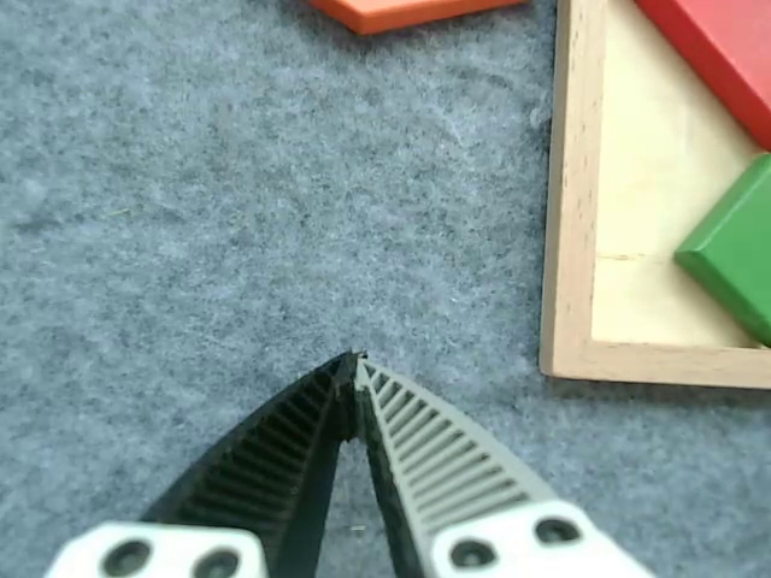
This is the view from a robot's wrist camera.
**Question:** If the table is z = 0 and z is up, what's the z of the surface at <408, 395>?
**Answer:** 0.8 inches.

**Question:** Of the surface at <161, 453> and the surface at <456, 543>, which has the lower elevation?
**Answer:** The surface at <161, 453>.

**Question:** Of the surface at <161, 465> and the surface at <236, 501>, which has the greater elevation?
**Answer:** The surface at <236, 501>.

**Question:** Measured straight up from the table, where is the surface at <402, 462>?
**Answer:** 1.5 inches.

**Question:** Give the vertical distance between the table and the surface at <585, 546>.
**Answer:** 2.4 inches.

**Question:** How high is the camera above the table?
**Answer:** 5.2 inches.

